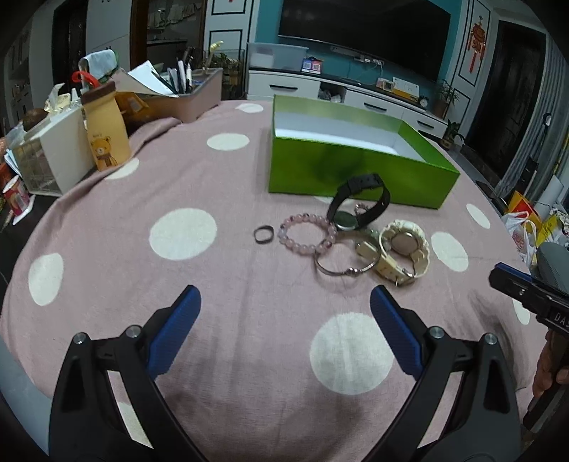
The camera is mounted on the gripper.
Relative to the camera, the surface at (x=369, y=319) sits at a depth of 164 millimetres.
The camera is separated from the surface at (x=116, y=304) by 139 millimetres.
The picture puts the surface at (x=418, y=169) at a depth of 236 millimetres.
Ranking the surface at (x=236, y=77) and the surface at (x=266, y=252) by depth, the farther comes out as the surface at (x=236, y=77).
